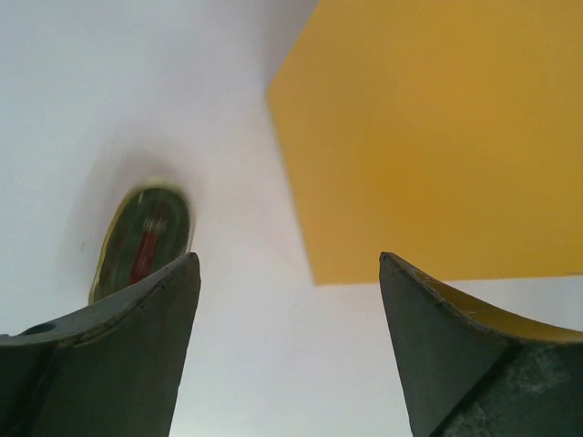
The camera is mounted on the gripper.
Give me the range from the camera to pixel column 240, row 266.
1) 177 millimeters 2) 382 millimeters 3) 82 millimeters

2) 382 millimeters

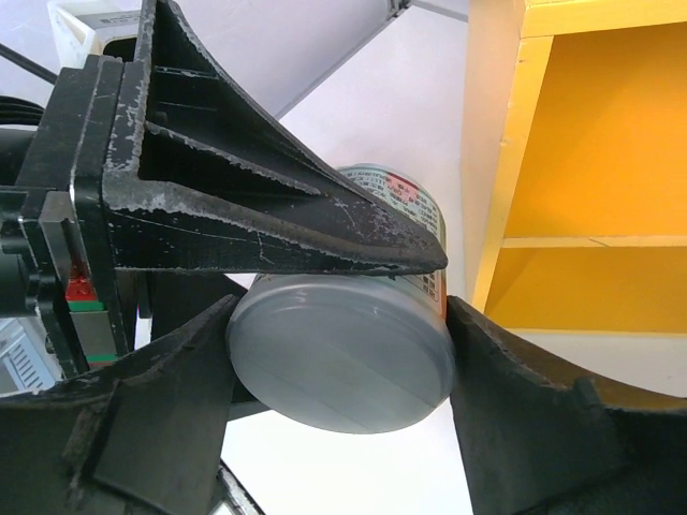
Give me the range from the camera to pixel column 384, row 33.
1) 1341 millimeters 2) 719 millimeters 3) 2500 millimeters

2) 719 millimeters

